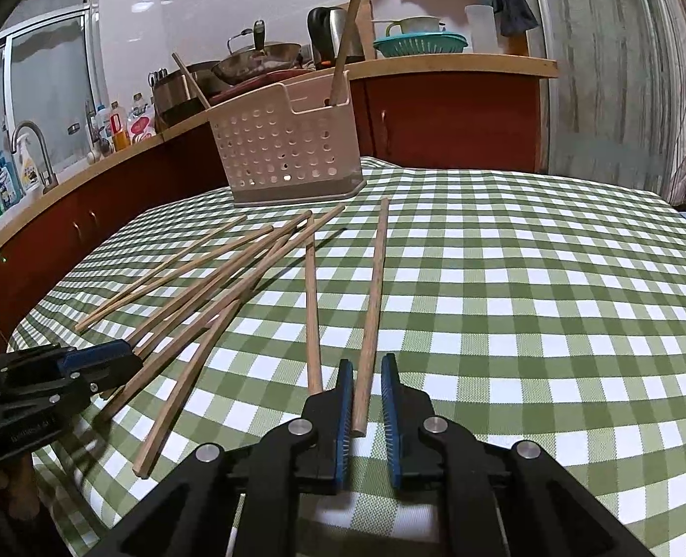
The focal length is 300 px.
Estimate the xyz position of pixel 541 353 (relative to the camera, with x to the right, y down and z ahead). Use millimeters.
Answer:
(95, 35, 119)

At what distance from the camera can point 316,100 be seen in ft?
1.059

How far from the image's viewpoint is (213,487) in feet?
0.169

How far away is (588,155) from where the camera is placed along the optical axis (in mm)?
984

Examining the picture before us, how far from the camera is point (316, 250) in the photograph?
0.243 metres

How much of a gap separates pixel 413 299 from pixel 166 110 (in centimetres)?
119.3

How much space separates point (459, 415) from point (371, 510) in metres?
0.051

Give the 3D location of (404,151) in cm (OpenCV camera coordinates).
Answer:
(13.3, -28.6, 62.7)

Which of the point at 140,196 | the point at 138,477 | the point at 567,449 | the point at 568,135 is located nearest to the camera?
the point at 567,449

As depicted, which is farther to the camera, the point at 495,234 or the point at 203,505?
the point at 495,234

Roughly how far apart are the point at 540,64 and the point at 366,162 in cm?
41.8

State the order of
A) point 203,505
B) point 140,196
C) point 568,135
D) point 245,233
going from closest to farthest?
point 203,505 → point 245,233 → point 140,196 → point 568,135

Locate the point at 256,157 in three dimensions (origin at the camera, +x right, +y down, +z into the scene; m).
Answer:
(-0.107, -0.147, 0.336)

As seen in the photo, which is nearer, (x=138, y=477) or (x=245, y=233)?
(x=138, y=477)

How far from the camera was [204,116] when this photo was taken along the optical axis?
72.8 centimetres

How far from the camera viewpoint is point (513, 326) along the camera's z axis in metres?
0.137

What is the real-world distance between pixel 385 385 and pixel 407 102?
2.054 feet

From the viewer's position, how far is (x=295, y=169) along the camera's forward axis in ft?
1.077

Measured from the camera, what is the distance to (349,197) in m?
0.332

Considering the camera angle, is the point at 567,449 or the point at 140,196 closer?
the point at 567,449

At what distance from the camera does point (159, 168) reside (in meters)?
0.851

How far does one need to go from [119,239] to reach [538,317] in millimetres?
640

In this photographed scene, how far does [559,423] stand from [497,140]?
2.009ft
